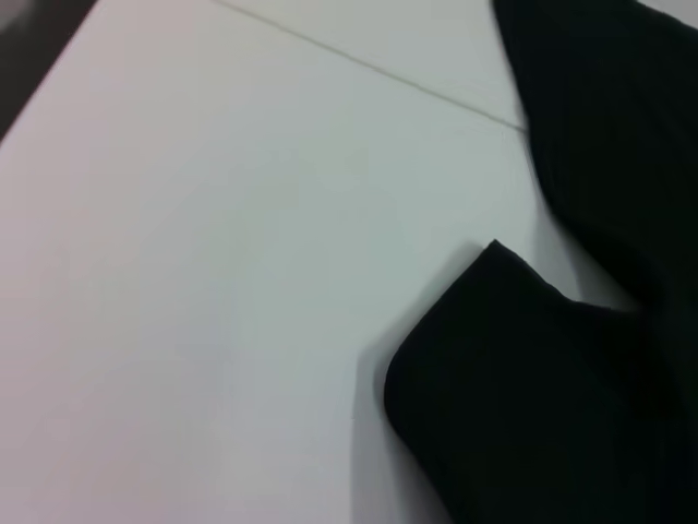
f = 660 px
### From point (422, 243), how far is point (96, 159)? [metres] A rough figure will do. Return JSON.
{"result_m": 0.14}

### Of point (128, 102) and point (423, 61), is the latter farther from the camera? Return JSON.
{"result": true}

### Estimate the camera's range to point (384, 329). [metres] A rough figure will do. Return JSON.
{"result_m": 0.26}

### From where this photo was taken, how far away is point (96, 159)? [metres] A rough figure will do. Return JSON.
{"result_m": 0.25}

### What's the distance from my viewpoint to point (572, 224)? [metres] A rough figure will do. Return JSON.
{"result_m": 0.35}

### Tell me which of point (422, 243) and point (100, 404) sits nearer to the lens. Return JSON.
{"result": "point (100, 404)"}

### If you stretched a string from point (128, 102) straight to point (572, 224), how long would it be? [metres] A rough figure will do. Return JSON.
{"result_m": 0.23}

